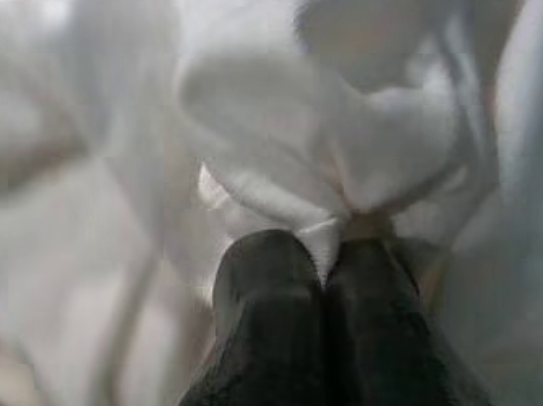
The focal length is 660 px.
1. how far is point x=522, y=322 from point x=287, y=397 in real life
I get 0.062 m.
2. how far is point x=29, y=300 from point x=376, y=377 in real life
I get 0.095 m.
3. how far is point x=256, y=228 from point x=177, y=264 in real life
I get 0.030 m.
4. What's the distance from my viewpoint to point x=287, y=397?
About 0.060 m.
